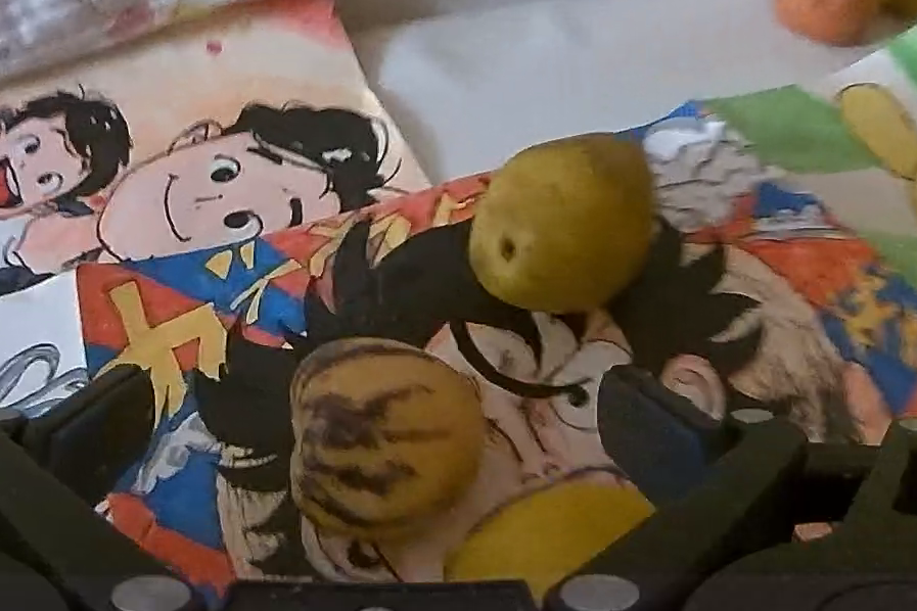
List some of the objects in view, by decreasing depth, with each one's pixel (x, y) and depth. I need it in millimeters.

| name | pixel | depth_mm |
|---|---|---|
| yellow fruit | [565, 225] | 215 |
| yellow fruit | [388, 435] | 171 |
| colorful cartoon drawing | [548, 495] | 160 |
| yellow fruit | [541, 537] | 149 |

